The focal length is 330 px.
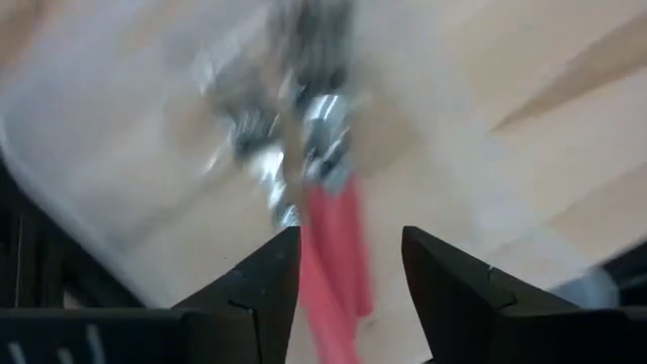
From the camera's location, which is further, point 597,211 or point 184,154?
point 597,211

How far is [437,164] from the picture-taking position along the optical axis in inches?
7.68

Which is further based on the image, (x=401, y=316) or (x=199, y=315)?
(x=401, y=316)

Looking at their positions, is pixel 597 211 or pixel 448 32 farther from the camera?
pixel 597 211

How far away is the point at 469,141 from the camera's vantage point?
7.58 inches

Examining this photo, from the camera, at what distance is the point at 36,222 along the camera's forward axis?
0.589 feet

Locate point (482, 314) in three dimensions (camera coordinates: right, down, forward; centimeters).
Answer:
(3.0, 2.5, 6.3)

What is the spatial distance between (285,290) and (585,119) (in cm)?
21.1

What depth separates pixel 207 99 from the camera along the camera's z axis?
176 mm

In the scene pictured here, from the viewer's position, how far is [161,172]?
7.29 inches

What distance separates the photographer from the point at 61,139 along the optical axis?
0.176 meters

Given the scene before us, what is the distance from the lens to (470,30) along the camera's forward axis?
6.90 inches

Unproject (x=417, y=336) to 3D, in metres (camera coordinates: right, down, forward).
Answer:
(0.065, 0.107, 0.230)

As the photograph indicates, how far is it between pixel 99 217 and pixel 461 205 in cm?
21.8

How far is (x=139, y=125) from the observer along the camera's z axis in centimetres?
17.7

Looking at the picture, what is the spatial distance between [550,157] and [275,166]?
0.167 m

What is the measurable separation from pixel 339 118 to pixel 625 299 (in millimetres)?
244
